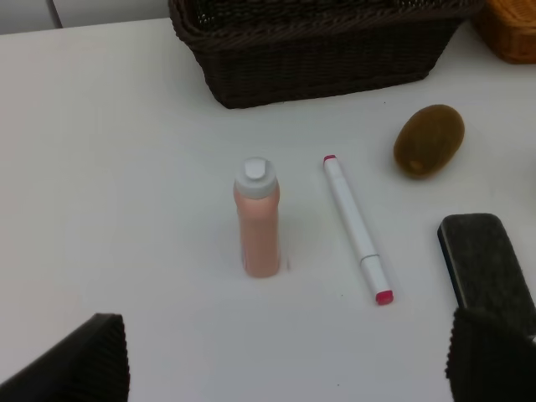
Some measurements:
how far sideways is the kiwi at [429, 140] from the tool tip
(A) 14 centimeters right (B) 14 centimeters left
A
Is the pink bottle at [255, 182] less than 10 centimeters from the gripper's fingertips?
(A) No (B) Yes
A
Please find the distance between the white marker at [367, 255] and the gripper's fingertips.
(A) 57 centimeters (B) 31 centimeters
B
